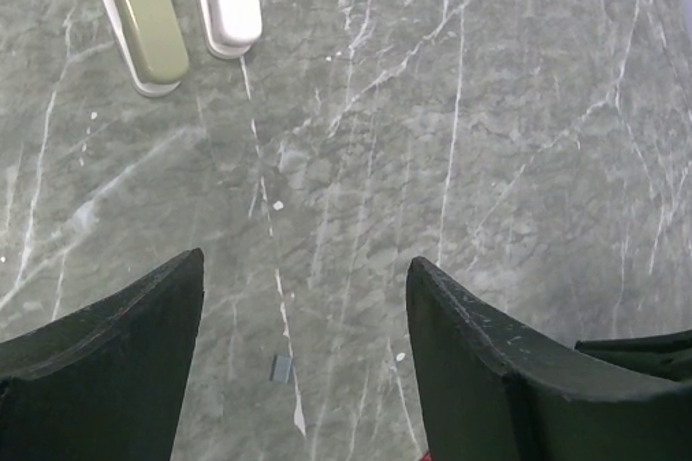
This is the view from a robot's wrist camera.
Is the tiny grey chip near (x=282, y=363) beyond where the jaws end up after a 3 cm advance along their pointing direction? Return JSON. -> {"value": true}
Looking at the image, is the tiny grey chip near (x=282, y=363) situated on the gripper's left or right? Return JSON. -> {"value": "left"}
